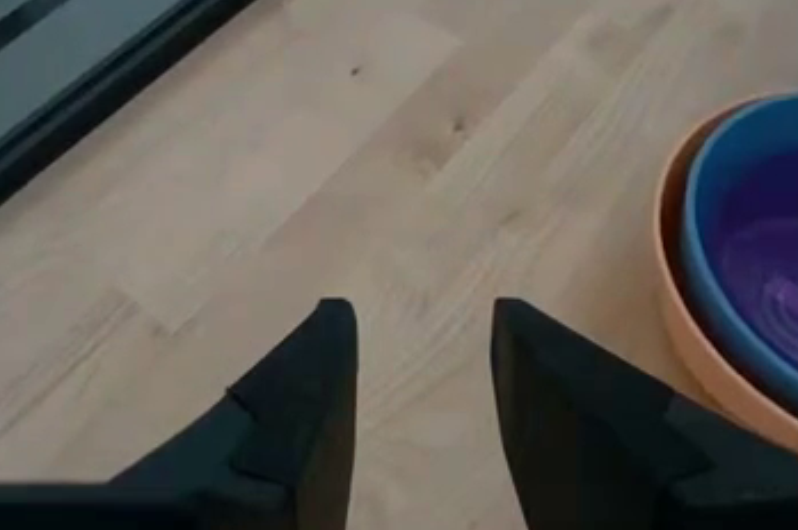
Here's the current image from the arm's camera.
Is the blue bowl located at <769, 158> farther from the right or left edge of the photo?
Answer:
left
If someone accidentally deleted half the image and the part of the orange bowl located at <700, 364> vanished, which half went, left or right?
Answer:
right
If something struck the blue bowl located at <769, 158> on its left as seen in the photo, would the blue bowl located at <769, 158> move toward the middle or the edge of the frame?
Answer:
the edge
